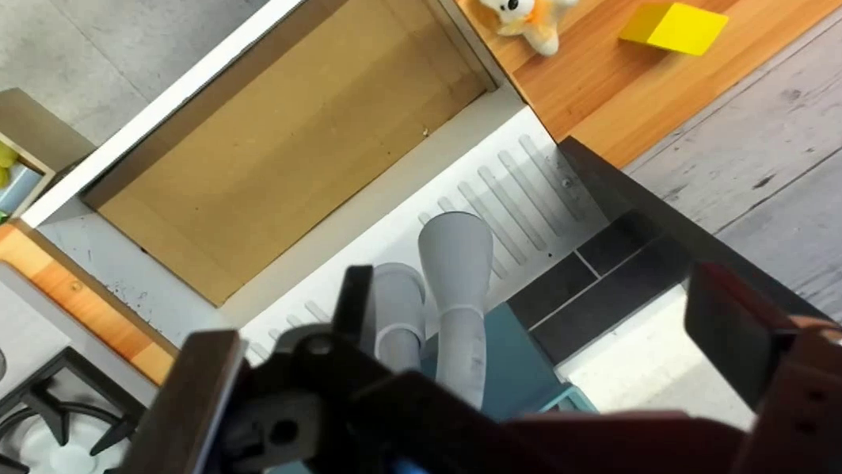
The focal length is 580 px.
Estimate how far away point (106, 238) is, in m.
0.471
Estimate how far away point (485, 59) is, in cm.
44.7
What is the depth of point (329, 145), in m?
0.494
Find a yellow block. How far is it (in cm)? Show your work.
Location: (676, 27)
Opposite edges: (632, 16), (716, 36)
Size in the image = √((716 - 632)² + (36 - 16)²) = 86 px
Physical size ≈ 5.1 cm
Distance = focal length · physical size / size in the image = 580 · 5.1 / 86 = 34.4 cm
